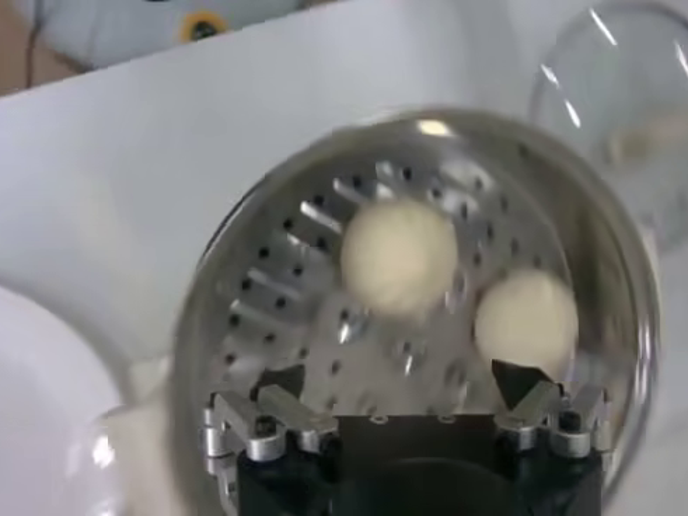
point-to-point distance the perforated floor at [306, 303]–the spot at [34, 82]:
95.6 cm.
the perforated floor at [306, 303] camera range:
30.0 cm.
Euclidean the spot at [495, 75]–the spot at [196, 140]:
30.4 cm.
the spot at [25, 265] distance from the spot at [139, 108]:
15.9 cm.
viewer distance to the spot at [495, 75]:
47.1 cm.
